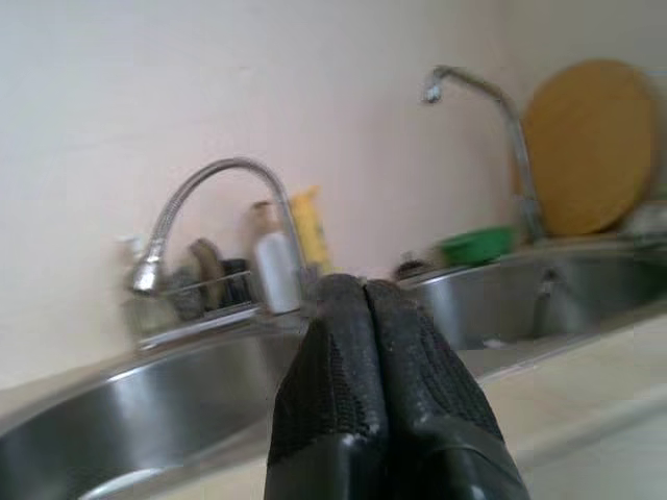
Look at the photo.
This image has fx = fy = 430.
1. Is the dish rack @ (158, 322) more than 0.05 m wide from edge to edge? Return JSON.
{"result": true}
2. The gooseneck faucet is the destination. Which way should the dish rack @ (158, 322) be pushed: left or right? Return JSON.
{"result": "right"}
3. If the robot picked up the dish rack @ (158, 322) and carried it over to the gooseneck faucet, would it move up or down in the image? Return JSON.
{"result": "up"}
